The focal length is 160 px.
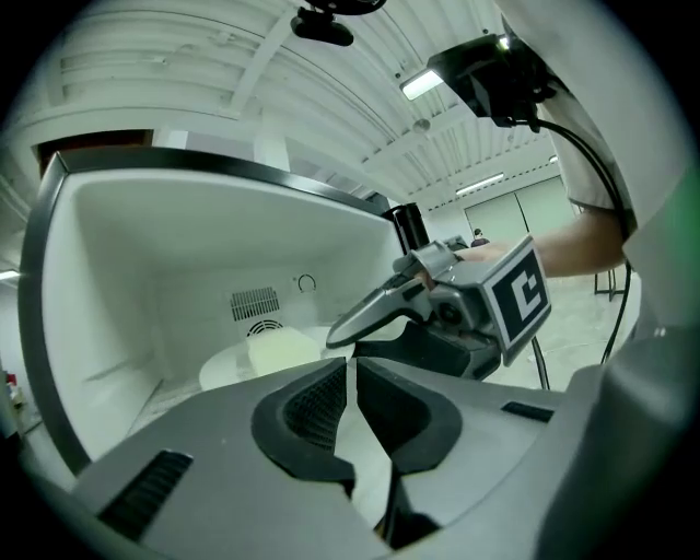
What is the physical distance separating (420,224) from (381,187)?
483.8 centimetres

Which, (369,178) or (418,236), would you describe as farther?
(369,178)

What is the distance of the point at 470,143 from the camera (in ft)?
11.209

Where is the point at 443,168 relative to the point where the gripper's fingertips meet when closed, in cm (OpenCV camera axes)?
(324.1, -384.0, 456.1)

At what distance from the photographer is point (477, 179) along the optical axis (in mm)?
5186

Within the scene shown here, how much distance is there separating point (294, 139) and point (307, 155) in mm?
475

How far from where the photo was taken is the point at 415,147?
3.111 m

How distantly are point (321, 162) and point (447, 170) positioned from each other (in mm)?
4692

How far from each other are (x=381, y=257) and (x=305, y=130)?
11.406 ft

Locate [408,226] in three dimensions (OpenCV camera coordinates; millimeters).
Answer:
(176, -153, 469)

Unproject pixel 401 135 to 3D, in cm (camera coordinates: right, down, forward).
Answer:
(122.0, -334.7, 305.7)

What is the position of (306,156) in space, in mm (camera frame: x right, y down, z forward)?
(-833, -2356, 2741)

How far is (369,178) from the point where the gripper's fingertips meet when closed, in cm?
473.6

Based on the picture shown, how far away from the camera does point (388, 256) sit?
0.472 metres

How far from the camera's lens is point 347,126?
262.9 centimetres

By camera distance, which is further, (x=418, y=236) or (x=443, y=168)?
(x=443, y=168)

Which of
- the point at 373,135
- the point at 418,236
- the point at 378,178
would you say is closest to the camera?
the point at 418,236

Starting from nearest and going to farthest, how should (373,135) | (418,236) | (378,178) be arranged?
(418,236) < (373,135) < (378,178)

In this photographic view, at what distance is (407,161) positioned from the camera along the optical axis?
409.4 centimetres

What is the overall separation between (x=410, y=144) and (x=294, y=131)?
2512mm

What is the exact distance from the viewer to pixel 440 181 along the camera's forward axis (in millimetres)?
5399

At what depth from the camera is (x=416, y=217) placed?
0.469 metres

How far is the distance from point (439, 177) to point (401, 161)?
2209mm

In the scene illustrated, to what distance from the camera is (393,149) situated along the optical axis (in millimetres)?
3271
